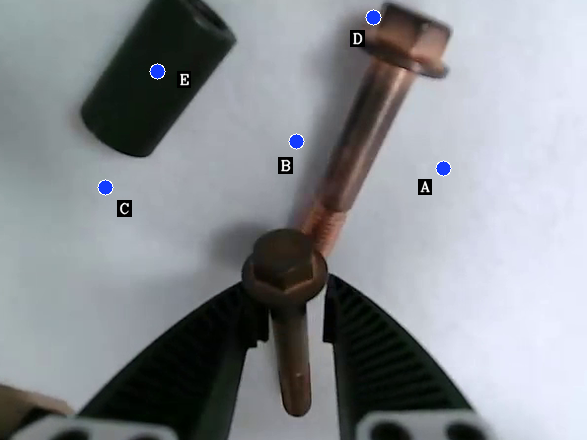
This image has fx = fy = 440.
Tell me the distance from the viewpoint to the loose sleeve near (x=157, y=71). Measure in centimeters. 9.4 cm
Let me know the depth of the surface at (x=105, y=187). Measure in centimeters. 12.0 cm
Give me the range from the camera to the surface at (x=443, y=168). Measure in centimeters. 11.5 cm
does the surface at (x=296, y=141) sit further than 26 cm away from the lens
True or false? false
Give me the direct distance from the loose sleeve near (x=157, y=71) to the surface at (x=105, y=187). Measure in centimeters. 4.1 cm
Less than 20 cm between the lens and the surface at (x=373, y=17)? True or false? true
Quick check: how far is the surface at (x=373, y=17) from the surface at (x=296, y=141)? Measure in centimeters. 3.3 cm
